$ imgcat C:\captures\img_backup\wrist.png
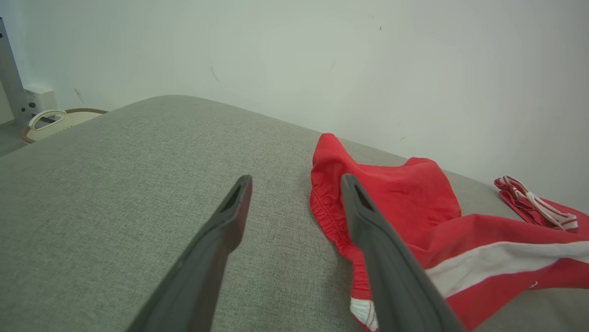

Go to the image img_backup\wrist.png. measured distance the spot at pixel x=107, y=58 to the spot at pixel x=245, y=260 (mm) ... 730
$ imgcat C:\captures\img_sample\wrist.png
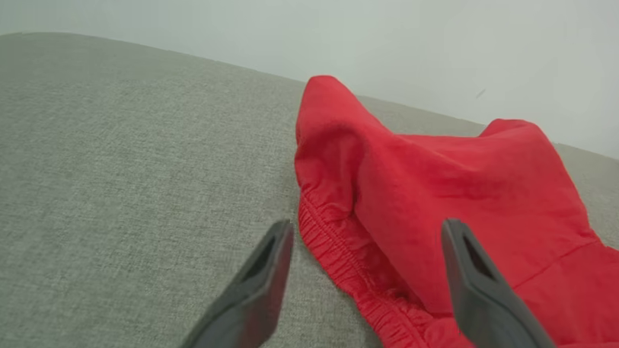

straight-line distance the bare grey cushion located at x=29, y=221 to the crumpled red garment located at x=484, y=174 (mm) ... 228
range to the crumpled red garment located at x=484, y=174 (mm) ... 191
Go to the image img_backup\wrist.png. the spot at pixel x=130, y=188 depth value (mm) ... 217
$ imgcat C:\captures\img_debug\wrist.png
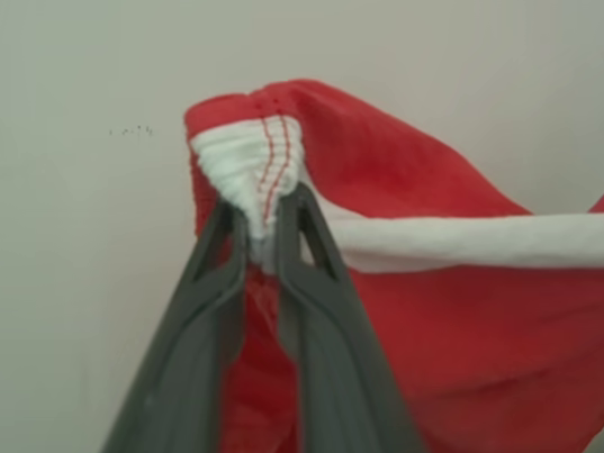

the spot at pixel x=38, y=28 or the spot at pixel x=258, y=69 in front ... spot at pixel x=38, y=28
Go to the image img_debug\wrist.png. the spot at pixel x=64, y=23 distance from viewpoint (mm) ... 193
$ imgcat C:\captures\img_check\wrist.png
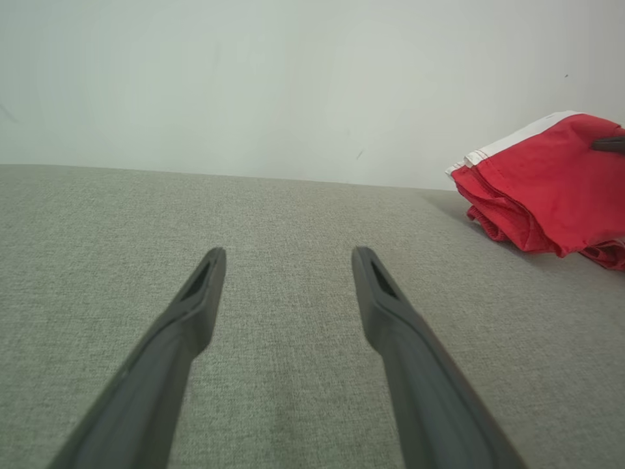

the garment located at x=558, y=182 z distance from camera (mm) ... 316
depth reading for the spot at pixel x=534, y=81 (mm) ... 575
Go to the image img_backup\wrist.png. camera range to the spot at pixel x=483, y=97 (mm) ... 547
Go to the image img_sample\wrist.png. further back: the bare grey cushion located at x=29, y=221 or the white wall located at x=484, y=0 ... white wall
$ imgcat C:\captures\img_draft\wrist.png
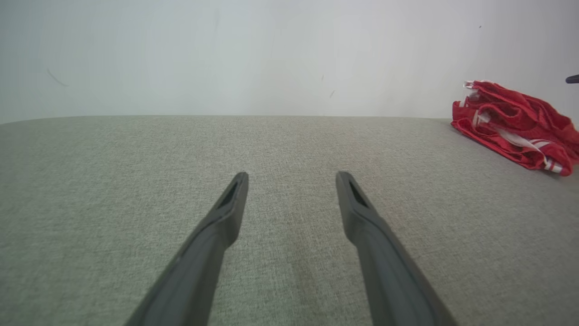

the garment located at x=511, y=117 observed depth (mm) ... 289
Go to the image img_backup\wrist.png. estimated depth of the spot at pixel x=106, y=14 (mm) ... 551
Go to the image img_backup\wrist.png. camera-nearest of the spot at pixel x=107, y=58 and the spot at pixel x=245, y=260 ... spot at pixel x=245, y=260
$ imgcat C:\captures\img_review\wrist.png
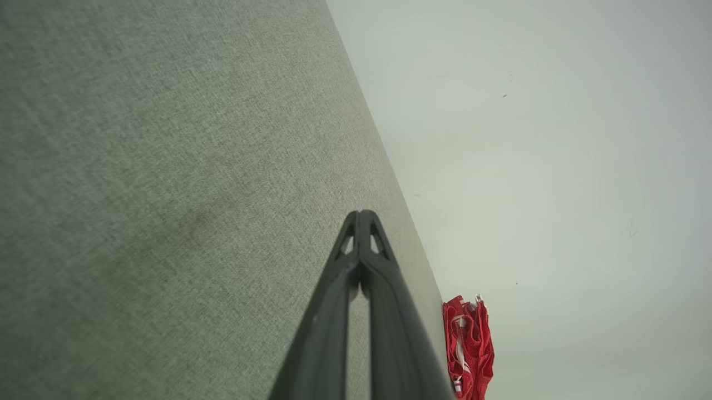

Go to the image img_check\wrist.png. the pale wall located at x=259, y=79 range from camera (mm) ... 461
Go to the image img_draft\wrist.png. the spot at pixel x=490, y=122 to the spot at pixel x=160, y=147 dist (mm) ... 448
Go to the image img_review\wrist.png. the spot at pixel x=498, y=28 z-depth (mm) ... 430
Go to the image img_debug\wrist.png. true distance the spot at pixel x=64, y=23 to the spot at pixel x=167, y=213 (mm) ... 92
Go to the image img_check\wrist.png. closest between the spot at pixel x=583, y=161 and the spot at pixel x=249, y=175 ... spot at pixel x=583, y=161
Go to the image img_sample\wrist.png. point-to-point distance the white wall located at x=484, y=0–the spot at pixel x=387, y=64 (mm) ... 161
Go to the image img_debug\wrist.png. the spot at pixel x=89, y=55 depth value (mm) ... 202
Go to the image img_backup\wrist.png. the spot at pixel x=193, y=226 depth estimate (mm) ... 199
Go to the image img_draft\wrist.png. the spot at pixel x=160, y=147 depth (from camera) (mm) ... 223
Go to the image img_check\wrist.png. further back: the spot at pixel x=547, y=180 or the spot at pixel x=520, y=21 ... spot at pixel x=520, y=21
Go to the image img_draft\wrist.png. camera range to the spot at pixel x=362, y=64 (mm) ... 498
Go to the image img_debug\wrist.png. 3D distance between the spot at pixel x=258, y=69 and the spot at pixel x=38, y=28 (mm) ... 93
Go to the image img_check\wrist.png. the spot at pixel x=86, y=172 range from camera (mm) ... 321
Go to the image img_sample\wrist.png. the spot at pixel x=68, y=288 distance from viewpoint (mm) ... 164
